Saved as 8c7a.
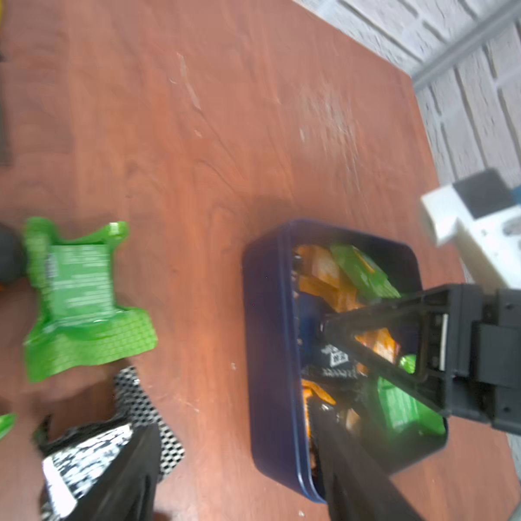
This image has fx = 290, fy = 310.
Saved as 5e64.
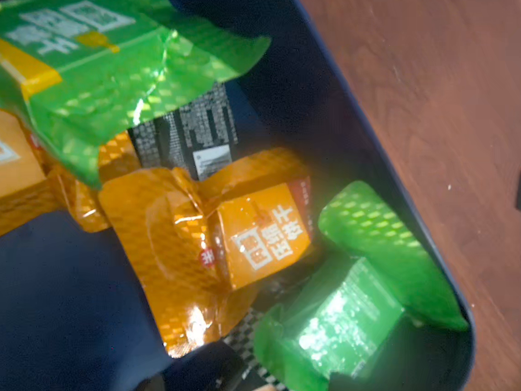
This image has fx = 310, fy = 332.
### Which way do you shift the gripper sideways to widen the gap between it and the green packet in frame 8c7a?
right

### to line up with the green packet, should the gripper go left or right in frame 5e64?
right

